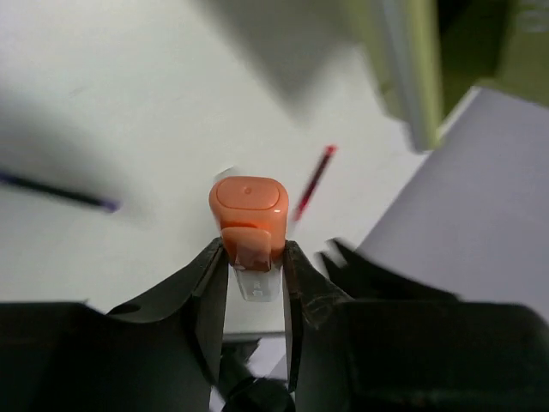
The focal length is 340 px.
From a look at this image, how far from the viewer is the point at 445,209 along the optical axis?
0.73 m

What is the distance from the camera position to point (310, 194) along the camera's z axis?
1.527 feet

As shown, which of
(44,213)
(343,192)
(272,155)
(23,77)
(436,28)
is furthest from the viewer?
(343,192)

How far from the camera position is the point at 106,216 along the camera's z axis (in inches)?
10.60

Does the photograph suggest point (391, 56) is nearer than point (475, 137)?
Yes

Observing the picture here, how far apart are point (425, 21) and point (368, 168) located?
1.319 ft

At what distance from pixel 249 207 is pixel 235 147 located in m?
0.22

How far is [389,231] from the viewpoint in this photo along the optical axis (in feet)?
2.53

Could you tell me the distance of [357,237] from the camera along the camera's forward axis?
700 millimetres

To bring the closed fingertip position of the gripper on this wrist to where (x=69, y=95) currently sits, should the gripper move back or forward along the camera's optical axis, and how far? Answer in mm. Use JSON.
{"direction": "forward", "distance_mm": 54}

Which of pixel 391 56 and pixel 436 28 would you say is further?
pixel 436 28

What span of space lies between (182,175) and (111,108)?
0.09m

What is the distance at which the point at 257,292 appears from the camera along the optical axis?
17.0cm

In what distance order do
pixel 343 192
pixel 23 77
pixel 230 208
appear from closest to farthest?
pixel 230 208, pixel 23 77, pixel 343 192

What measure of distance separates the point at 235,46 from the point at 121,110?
100mm

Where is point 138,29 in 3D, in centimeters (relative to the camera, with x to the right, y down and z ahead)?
(-8.1, -11.2, 20.8)

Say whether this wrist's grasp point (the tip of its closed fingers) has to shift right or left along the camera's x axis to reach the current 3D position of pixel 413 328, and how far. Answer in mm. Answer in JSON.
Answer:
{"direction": "right", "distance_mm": 19}

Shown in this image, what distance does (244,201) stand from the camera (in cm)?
11.2

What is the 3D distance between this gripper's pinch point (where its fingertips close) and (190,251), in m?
0.23

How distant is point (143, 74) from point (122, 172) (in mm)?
75

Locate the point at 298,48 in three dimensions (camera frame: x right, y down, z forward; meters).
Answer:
(0.028, -0.146, 0.305)

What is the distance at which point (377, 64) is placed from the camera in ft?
0.78

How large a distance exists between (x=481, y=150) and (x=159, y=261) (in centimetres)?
71.9

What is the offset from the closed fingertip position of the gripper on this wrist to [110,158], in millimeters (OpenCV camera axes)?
(-109, -54, 94)

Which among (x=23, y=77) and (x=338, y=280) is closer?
(x=23, y=77)

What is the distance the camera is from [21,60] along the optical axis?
7.02 inches

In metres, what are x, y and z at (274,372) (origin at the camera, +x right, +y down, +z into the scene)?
(0.017, 0.395, 0.813)
